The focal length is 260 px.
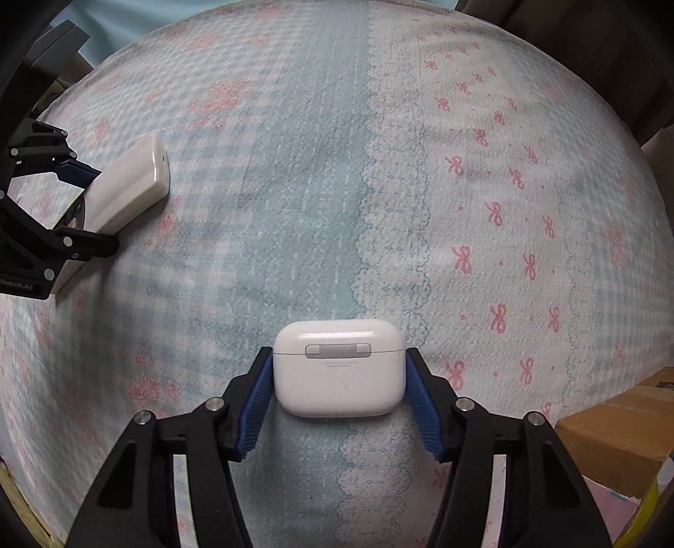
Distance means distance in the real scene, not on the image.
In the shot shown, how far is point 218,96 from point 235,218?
4.64 inches

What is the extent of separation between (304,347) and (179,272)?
86 millimetres

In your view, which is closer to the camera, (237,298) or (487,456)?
(487,456)

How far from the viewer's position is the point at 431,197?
130 millimetres

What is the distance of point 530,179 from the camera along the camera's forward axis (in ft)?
0.432

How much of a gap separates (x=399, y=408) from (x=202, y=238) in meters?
0.137

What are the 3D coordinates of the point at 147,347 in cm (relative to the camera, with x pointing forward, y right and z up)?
(11.8, -11.1, -3.4)

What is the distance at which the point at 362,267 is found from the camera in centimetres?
12.5

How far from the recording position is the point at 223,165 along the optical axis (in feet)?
0.439

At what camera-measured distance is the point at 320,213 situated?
0.424 feet

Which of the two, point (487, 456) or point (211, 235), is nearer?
point (487, 456)

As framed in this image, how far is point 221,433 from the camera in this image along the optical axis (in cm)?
6.1

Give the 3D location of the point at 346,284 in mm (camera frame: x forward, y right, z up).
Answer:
(124, 5, 2)

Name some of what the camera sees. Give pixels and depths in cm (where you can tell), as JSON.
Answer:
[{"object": "bed", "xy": [320, 177], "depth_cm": 13.2}, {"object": "small white earbud case", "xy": [339, 369], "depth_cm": 9.8}, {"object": "cardboard box", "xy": [624, 434]}]

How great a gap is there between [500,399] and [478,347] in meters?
0.035

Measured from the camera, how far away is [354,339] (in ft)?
0.331

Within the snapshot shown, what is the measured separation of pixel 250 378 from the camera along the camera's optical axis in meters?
0.086

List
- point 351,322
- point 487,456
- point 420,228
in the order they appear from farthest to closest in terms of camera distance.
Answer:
point 420,228 → point 351,322 → point 487,456
